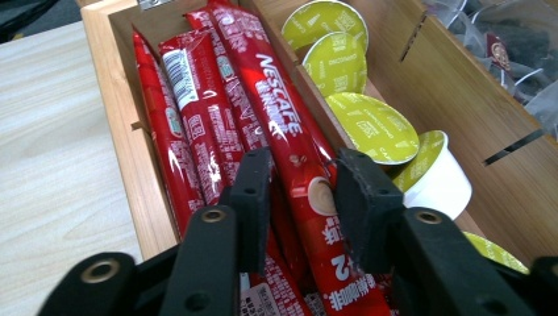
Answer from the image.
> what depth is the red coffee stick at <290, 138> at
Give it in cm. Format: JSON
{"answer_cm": 10.2}
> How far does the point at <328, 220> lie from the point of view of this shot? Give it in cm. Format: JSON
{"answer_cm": 8.9}
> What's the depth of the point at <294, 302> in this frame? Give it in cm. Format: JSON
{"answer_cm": 8.8}
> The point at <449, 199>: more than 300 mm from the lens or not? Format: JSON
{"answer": false}
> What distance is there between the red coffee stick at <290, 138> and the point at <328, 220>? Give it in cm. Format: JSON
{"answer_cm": 3.2}
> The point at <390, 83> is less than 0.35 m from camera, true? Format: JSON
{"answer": true}
